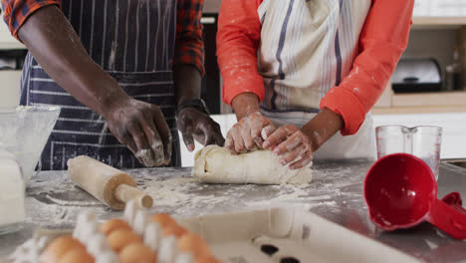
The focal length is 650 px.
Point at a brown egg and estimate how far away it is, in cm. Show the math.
Location: (122, 239)
Opposite edges: (109, 241), (139, 237)
Apparent span = sqrt((139 - 109)**2 + (241 - 237)**2) = 30 px
True span ~ 4.2 cm
Distance = focal length * true span / apparent span = 650 * 4.2 / 30 = 91.0 cm
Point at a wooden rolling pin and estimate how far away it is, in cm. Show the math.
Location: (106, 183)
Opposite edges: (68, 163), (151, 205)
Apparent span = sqrt((151 - 68)**2 + (205 - 163)**2) = 93 px
True span ~ 18.6 cm
Distance = focal length * true span / apparent span = 650 * 18.6 / 93 = 130.0 cm
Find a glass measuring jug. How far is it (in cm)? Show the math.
Location: (411, 142)
Opposite edges: (375, 134), (439, 149)
Apparent span = sqrt((439 - 375)**2 + (149 - 134)**2) = 66 px
True span ~ 13.9 cm
Distance = focal length * true span / apparent span = 650 * 13.9 / 66 = 136.9 cm
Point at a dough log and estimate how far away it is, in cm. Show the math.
Location: (245, 167)
Opposite edges: (194, 162), (312, 175)
Apparent span = sqrt((312 - 194)**2 + (175 - 162)**2) = 119 px
True span ~ 26.6 cm
Distance = focal length * true span / apparent span = 650 * 26.6 / 119 = 145.3 cm
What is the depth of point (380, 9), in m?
1.638
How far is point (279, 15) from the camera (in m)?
1.713
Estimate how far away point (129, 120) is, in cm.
136.7
